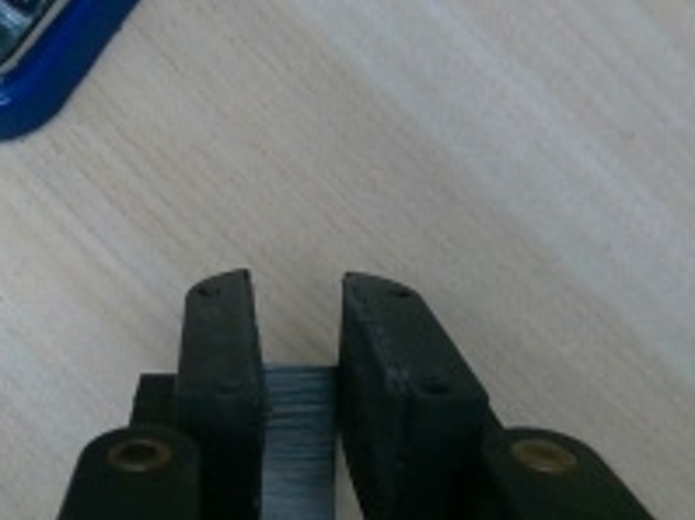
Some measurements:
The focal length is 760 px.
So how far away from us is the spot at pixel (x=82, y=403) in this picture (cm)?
Roughly 12.1 cm

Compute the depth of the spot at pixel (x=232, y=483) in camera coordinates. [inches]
Roughly 2.9 in

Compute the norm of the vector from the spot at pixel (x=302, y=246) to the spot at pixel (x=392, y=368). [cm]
Roughly 5.0 cm

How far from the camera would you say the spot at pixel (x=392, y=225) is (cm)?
Roughly 12.8 cm

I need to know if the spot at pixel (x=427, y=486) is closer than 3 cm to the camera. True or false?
False

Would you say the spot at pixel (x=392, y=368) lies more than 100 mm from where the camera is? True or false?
False

